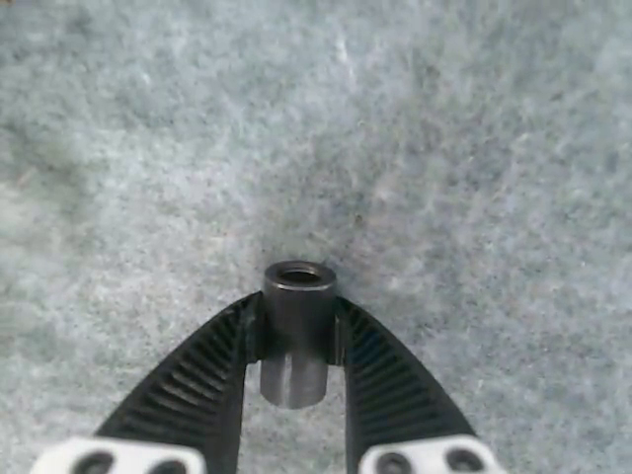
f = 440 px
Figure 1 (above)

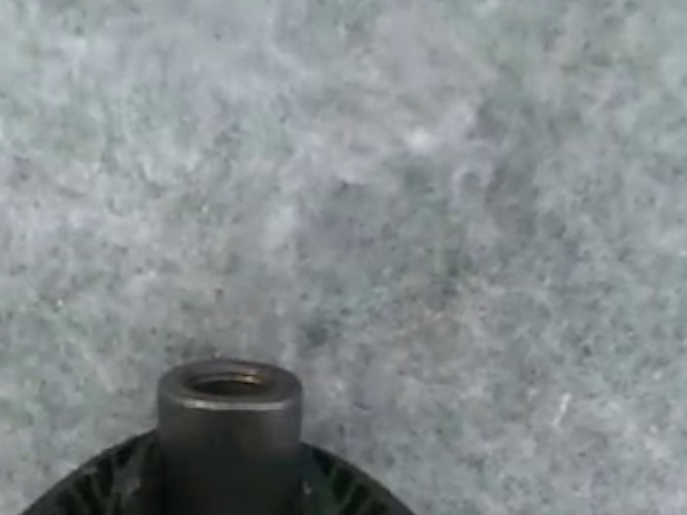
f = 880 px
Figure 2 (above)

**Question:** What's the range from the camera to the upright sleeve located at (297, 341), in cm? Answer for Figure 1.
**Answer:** 11.1 centimetres

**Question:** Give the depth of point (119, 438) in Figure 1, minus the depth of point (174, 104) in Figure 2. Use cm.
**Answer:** -4.8 centimetres

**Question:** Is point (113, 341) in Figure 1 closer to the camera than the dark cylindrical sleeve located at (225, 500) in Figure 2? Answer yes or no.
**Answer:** no

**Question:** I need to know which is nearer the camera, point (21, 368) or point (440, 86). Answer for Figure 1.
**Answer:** point (440, 86)

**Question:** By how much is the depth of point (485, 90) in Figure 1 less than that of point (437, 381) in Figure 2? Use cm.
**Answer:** 2.2 centimetres

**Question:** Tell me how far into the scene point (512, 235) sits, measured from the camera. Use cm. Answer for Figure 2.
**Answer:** 13.2 centimetres

